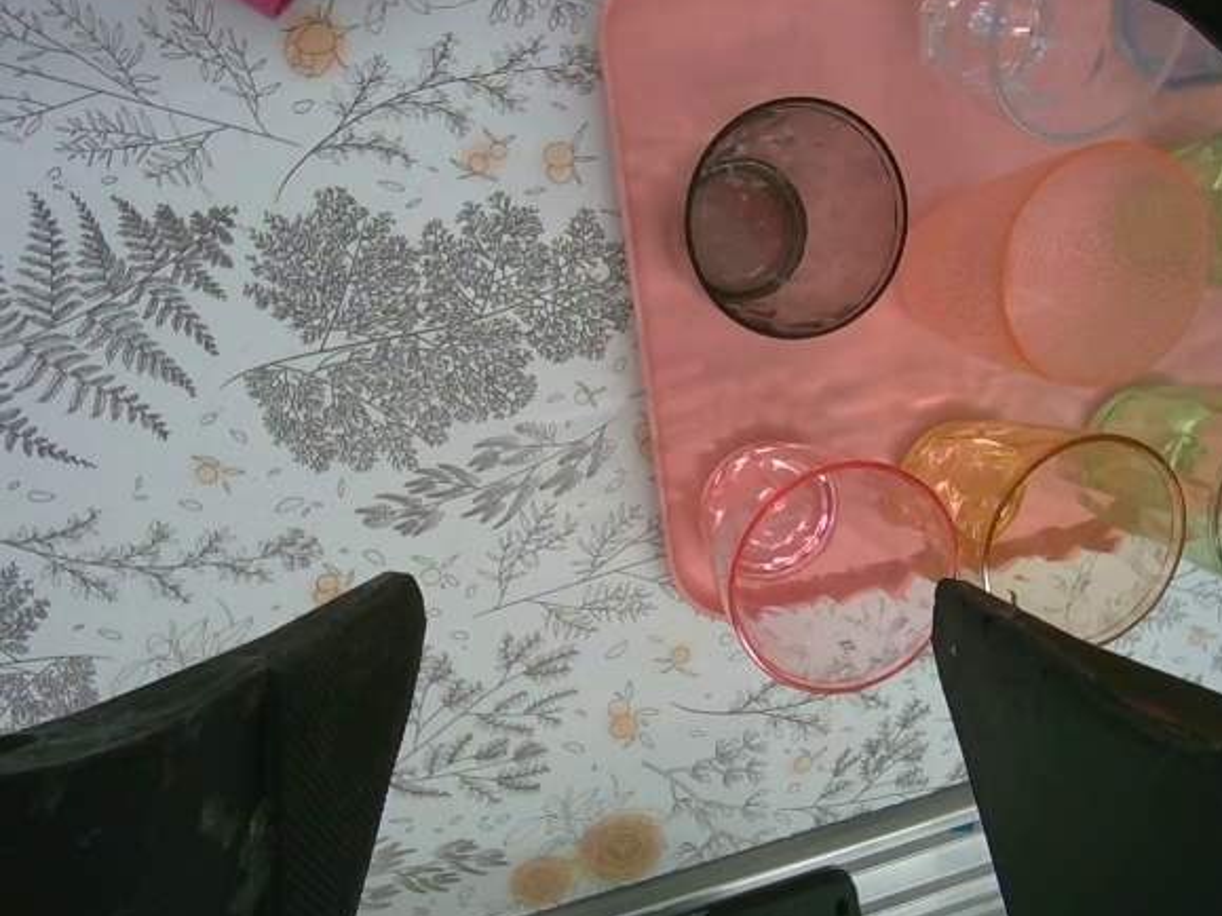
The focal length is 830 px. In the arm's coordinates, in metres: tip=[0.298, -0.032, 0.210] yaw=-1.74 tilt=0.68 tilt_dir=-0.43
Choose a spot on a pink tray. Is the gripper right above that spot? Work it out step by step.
Pink tray: pixel (697, 53)
Spot straight below the gripper: (582, 431)
Error right in the image ≈ 0.047 m
Error up in the image ≈ 0.146 m
Image right, in the arm's axes = (cos(yaw), sin(yaw)) = (cos(-1.74), sin(-1.74)) = (-0.168, -0.986)
Image up, in the arm's axes = (-sin(yaw), cos(yaw)) = (0.986, -0.168)
Move = error right · image right + error up · image up = 0.047 · (-0.168, -0.986) + 0.146 · (0.986, -0.168) = (0.136, -0.071) m
Target = tip + move = (0.298, -0.032) + (0.136, -0.071) = (0.434, -0.103) m
Length of the move = √(0.136² + (-0.071)²) = 0.153 m
Lined up (within 0.02 m)? 0.153 ≥ 0.02, so no
